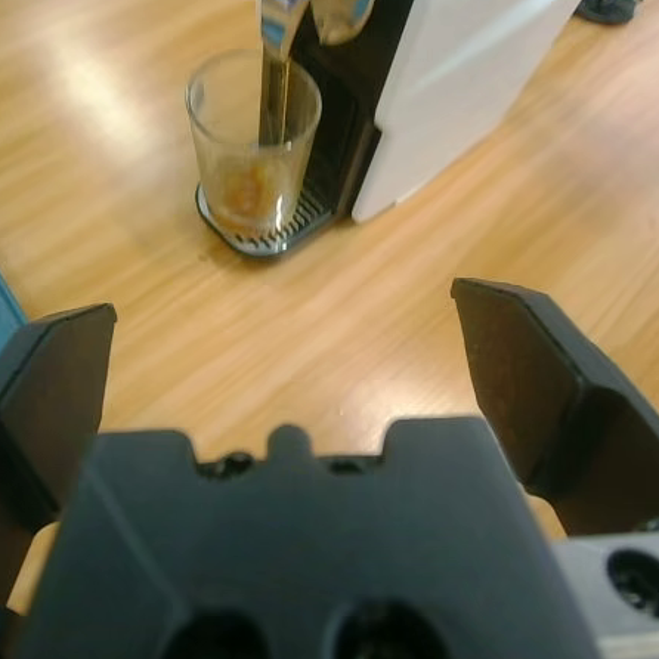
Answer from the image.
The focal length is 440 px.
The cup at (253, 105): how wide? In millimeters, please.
66 millimeters

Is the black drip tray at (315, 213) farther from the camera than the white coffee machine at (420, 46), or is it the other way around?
The black drip tray

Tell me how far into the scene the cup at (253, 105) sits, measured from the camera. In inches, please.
11.2 inches

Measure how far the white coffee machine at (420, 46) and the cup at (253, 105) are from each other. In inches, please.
4.7 inches

